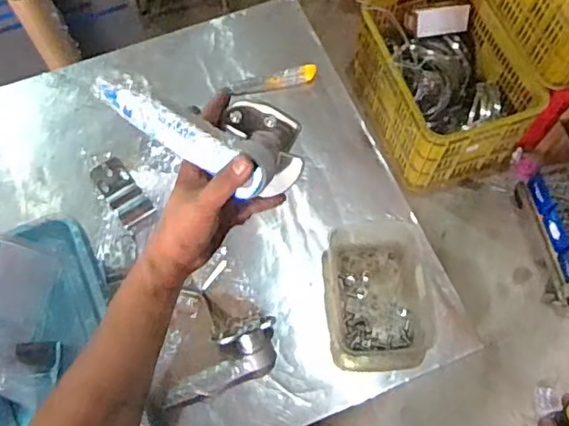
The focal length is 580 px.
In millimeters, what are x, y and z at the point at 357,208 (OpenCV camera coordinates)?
(121, -8, 965)

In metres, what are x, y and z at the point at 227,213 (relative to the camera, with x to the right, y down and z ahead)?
(-0.056, 0.000, 0.574)

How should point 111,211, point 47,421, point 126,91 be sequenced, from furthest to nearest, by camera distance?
point 111,211 > point 126,91 > point 47,421

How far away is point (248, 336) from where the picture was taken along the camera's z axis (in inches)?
32.52

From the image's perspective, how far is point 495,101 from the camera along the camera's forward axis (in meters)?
1.68

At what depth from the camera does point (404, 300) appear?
0.91m

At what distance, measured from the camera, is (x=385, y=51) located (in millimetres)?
1683

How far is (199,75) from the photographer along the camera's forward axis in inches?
41.98

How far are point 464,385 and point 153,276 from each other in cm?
127.2

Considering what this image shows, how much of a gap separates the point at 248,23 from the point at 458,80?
86.3 centimetres

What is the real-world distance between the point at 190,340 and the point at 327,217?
29.5 cm

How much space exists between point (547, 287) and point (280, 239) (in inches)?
41.77

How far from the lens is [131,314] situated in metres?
0.51

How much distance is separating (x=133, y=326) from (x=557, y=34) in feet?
4.49

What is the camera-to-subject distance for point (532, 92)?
5.266 feet

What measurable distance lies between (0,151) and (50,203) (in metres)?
0.17

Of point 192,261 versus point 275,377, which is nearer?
point 192,261

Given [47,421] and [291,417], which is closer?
[47,421]

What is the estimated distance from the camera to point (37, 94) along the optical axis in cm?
106.8

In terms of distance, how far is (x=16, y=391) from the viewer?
70.8cm

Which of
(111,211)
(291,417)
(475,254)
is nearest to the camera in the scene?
(291,417)

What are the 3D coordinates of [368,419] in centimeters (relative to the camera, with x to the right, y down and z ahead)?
(21.9, 54.1, 153.1)

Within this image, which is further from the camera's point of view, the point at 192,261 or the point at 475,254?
the point at 475,254
